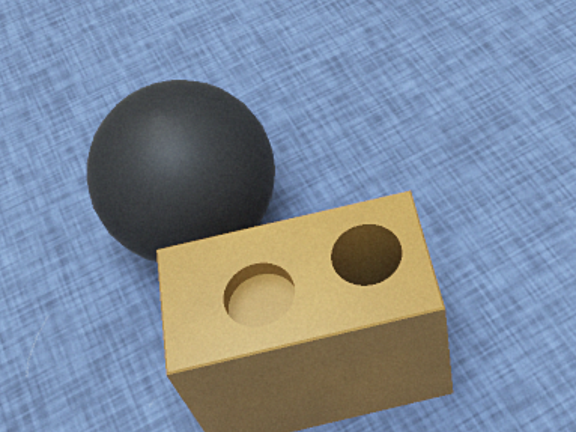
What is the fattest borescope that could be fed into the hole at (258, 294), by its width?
1.8 cm

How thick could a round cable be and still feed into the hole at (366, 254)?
1.8 cm

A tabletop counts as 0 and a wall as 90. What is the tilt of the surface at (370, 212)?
0°

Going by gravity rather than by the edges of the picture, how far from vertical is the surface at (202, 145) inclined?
54°

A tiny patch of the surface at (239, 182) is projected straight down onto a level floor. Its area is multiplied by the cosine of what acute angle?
66°

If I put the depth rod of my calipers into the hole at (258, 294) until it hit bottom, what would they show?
0.6 cm

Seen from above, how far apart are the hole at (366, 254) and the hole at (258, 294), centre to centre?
2.9 cm

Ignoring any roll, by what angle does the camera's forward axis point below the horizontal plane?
54°

